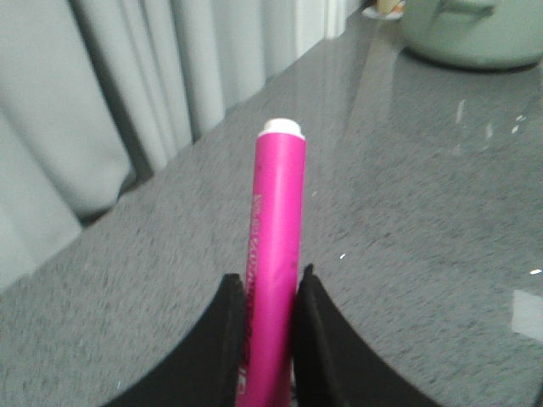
In this image, the depth of point column 514, row 333 is roughly two hundred ninety-nine millimetres.
Of point column 237, row 75 and point column 348, row 252, the camera is closer to point column 348, row 252.
From the lens, point column 281, row 275 is about one hundred thirteen millimetres away.
Point column 389, row 125 lies at a distance from point column 281, row 275 of about four hundred fifty-nine millimetres.
The picture puts point column 231, row 171 at a depth of four hundred sixty-seven millimetres.
